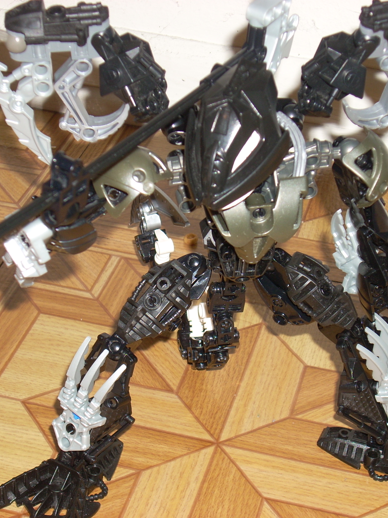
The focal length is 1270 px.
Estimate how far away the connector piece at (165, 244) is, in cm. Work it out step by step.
Edge pixels: (160, 229), (160, 264)
True size ≈ 1.9 cm
Size in the image = 264 - 229 = 35 px
Depth = focal length · true size / size in the image = 1270 · 1.9 / 35 = 68.9 cm
